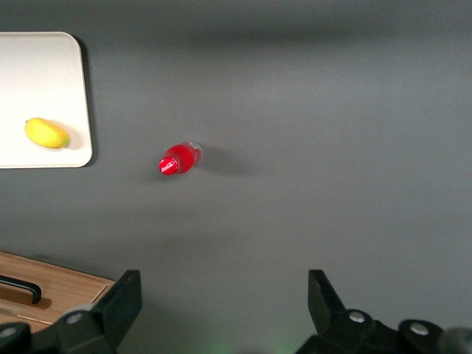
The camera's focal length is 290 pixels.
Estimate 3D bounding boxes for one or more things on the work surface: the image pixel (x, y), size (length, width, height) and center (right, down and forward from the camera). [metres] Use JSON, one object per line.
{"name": "red bottle", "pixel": [182, 157], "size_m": [0.047, 0.045, 0.173], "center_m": [-0.094, -0.038, 0.524]}

